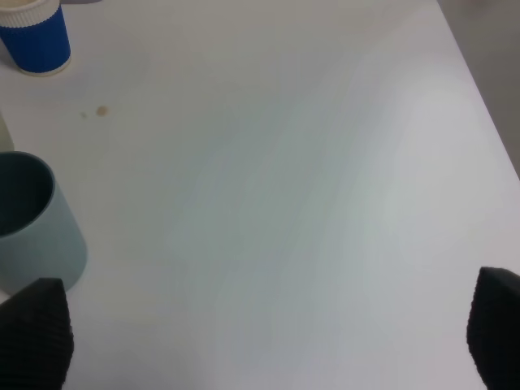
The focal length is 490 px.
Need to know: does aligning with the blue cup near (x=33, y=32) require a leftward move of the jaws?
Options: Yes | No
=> Yes
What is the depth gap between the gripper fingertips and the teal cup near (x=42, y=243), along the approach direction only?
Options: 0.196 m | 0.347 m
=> 0.196 m
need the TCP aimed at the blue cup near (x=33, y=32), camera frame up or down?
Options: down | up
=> up
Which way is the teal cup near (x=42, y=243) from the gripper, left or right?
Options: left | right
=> left
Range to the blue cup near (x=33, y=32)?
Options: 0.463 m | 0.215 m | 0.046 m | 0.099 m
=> 0.463 m
